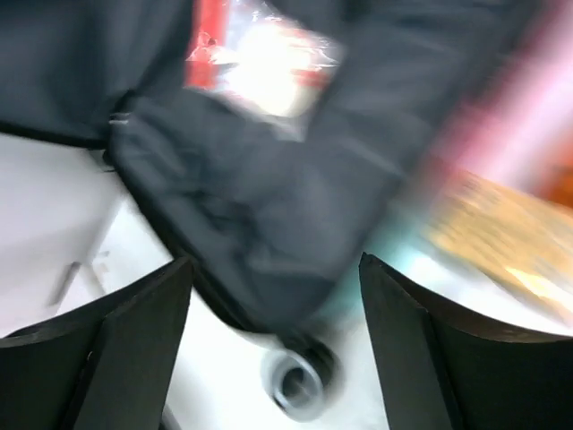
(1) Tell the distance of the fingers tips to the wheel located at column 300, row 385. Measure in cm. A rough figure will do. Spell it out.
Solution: twenty centimetres
